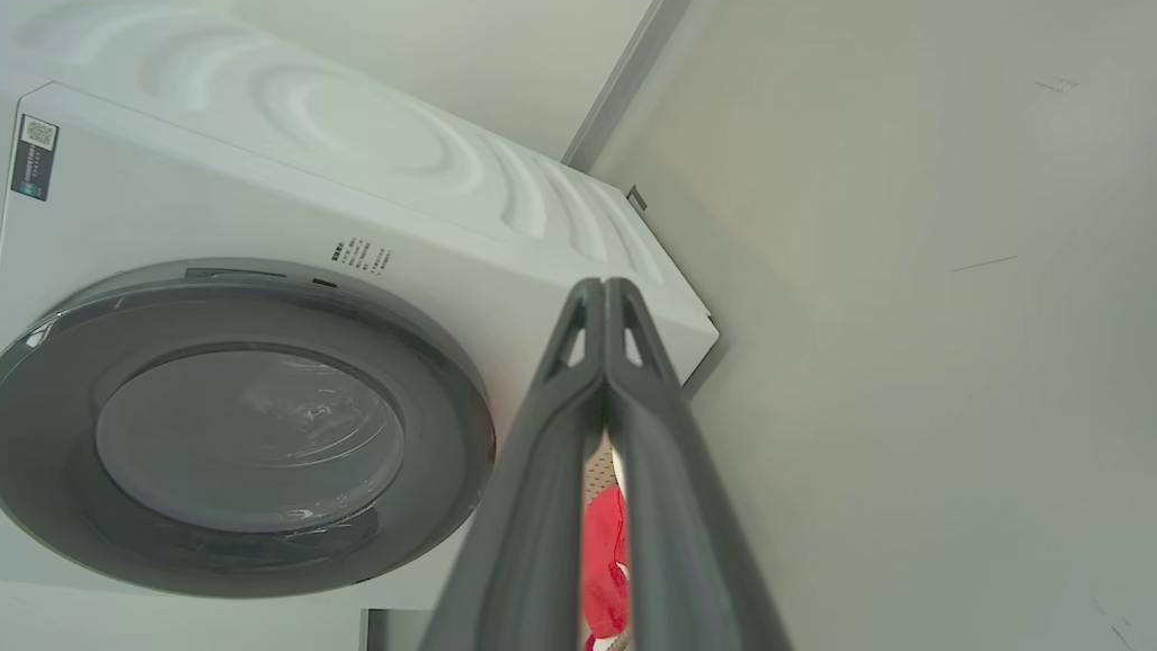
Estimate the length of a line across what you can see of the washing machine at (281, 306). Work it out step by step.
Real size ~ 68.0 cm
Edge pixels: (262, 596), (299, 48)
Size in pixels = sqrt((299 - 262)**2 + (596 - 48)**2) = 549 px
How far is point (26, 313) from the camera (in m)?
0.437
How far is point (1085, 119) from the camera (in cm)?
42.1
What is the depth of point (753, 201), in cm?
74.4
